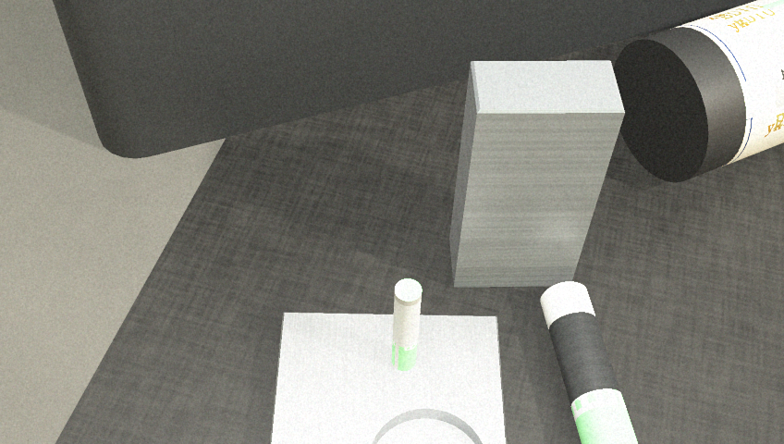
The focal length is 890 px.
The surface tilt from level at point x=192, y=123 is 90°.
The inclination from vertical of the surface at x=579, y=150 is 0°.
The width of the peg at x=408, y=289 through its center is 0.3 inches.
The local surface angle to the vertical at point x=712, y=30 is 76°.
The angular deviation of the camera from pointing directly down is 39°.
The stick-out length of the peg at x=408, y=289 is 1.4 inches.
